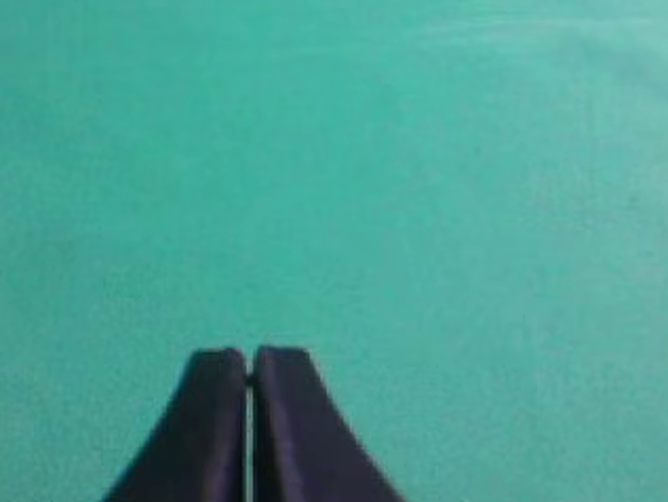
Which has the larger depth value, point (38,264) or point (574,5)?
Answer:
Point (574,5).
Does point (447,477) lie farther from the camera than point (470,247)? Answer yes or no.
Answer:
No.
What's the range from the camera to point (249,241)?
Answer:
31.5 cm.
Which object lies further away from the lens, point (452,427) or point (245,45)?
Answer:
Point (245,45).
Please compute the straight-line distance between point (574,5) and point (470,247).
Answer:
13.7 cm.
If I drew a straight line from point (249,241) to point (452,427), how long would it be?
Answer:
8.4 cm.
